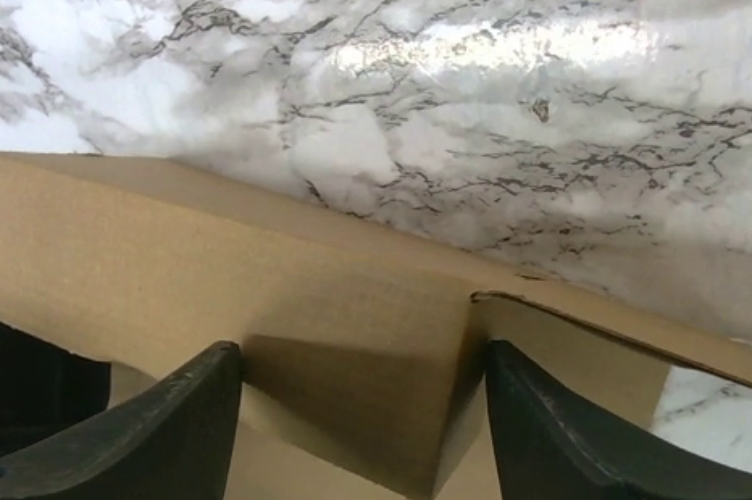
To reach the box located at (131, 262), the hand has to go left.
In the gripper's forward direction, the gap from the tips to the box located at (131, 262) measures 27 mm.
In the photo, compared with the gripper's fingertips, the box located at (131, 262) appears higher.
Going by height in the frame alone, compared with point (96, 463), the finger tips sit higher.
